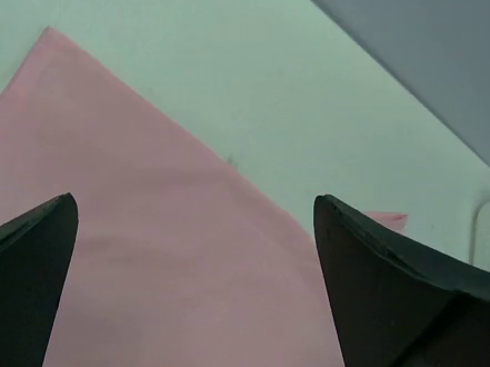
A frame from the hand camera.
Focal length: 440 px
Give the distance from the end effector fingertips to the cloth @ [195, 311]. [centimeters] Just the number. 28.3
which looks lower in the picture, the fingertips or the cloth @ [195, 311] the cloth @ [195, 311]
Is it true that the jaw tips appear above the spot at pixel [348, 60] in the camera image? no
